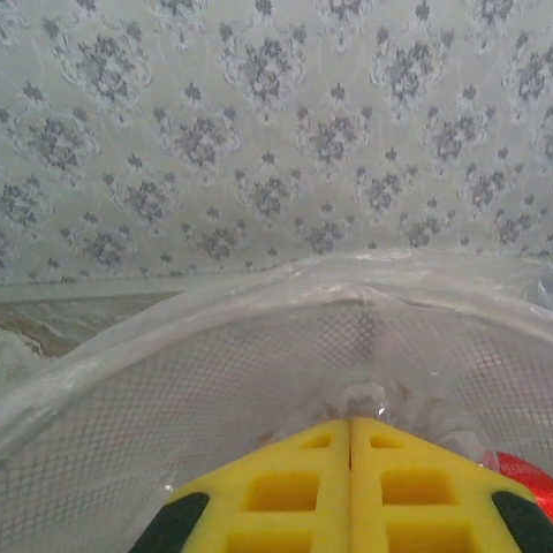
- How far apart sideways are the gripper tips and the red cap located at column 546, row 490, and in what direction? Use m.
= 0.066 to the right
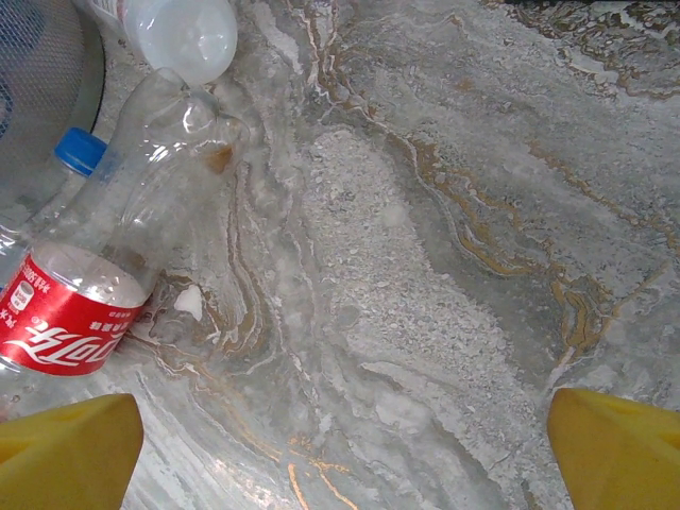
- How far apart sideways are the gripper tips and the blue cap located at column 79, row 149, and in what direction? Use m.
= 0.153 to the left
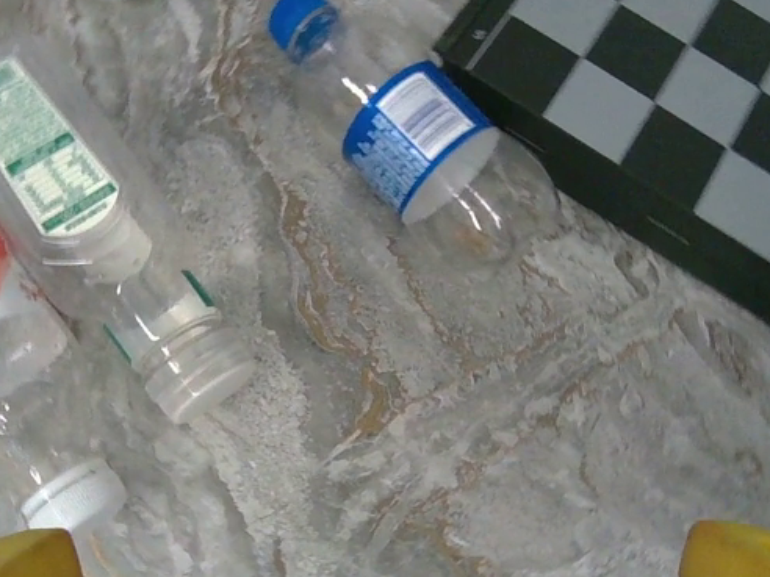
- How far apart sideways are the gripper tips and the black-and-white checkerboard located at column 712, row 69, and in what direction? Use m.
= 0.162 to the right
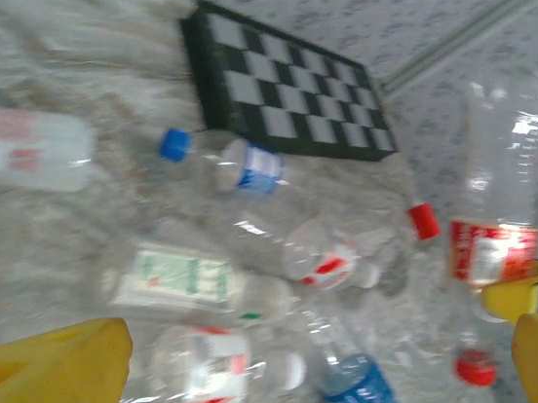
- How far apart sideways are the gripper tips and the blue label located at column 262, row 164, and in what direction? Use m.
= 0.056 to the left
